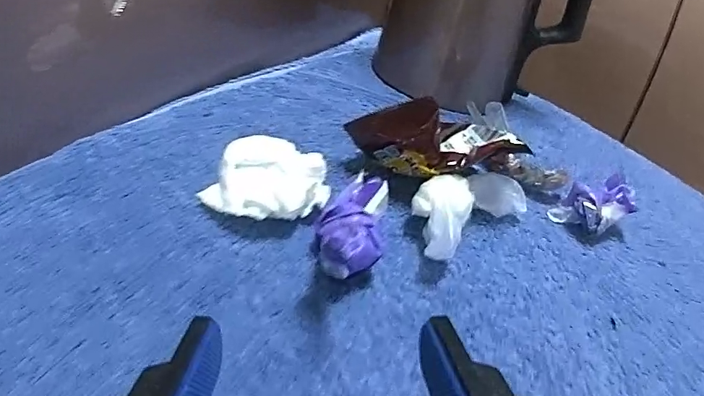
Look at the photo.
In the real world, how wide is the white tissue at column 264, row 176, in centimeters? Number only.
6.4
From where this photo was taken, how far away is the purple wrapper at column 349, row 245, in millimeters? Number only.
205
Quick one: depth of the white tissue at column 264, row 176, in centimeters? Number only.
24.3
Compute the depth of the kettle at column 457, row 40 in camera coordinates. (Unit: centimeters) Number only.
37.6
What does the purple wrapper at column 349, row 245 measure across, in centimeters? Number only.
3.2
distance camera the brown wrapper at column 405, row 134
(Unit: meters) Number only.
0.265
